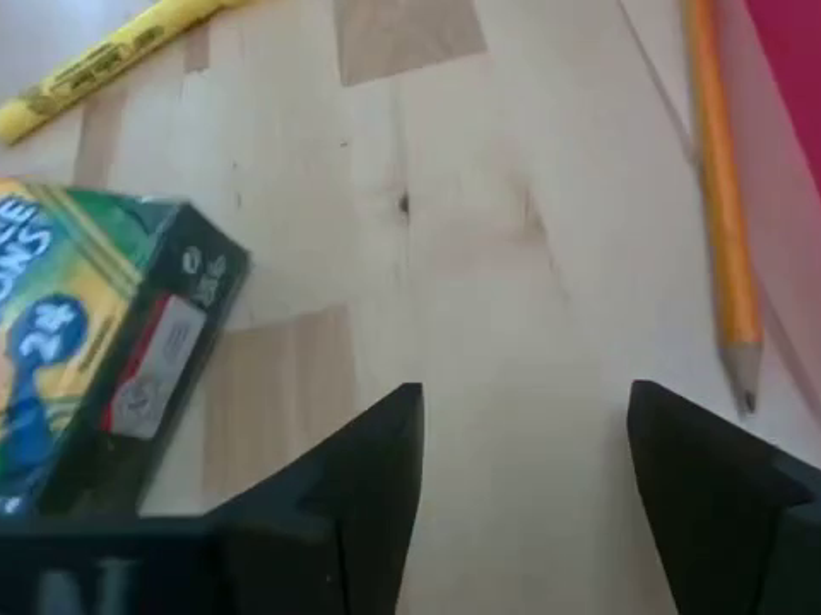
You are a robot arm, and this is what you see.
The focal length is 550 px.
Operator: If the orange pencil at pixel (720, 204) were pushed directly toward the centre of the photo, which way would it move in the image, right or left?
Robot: left
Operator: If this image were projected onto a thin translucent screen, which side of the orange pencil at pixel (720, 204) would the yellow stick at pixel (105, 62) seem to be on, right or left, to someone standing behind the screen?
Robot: right
